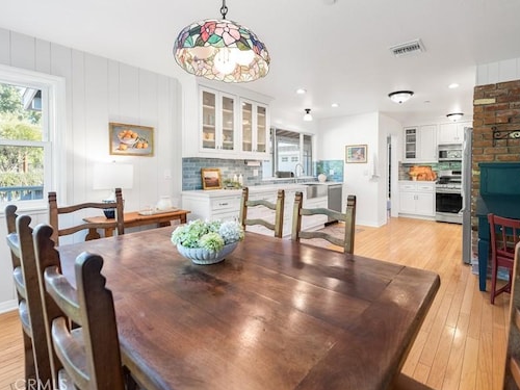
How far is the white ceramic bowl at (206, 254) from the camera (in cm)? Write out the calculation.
Opposite edges: (176, 247), (238, 244)
True size ≈ 30.1 cm
Size in pixels = √((238 − 176)² + (247 − 244)²) = 62 px
Focal length ≈ 270 px
Depth = focal length × true size / size in pixels = 270 × 30.1 / 62 = 131.1 cm
